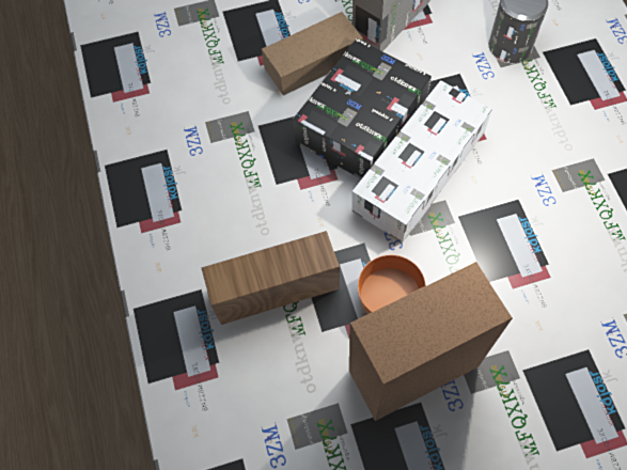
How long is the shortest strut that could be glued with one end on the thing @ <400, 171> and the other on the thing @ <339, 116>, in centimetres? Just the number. 0.5
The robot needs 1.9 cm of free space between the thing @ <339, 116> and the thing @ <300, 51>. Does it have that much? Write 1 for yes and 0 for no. 0
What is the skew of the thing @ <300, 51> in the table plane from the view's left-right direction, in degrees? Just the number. 30
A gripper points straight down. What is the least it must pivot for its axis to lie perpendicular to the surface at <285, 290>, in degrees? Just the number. 90
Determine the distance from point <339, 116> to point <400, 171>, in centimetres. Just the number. 12.7
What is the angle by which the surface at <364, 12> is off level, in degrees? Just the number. 90
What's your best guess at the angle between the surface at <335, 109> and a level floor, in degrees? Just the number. 0
